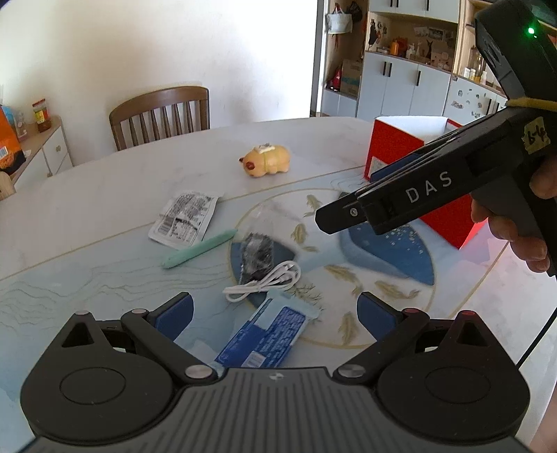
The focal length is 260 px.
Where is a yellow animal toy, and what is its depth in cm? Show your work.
Location: (264, 159)
Endpoints: (242, 164), (289, 155)
Size in pixels = sqrt((289 - 242)^2 + (164 - 155)^2) = 48 px
Real size ≈ 7.4 cm
Depth = focal length * real size / size in pixels = 260 * 7.4 / 48 = 40.1 cm
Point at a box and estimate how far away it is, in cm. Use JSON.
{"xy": [351, 68], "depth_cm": 229.9}
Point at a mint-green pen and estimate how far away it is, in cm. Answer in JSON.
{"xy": [178, 257], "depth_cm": 26.3}
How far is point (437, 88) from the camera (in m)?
1.56
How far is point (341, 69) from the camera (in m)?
2.42
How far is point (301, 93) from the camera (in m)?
1.28
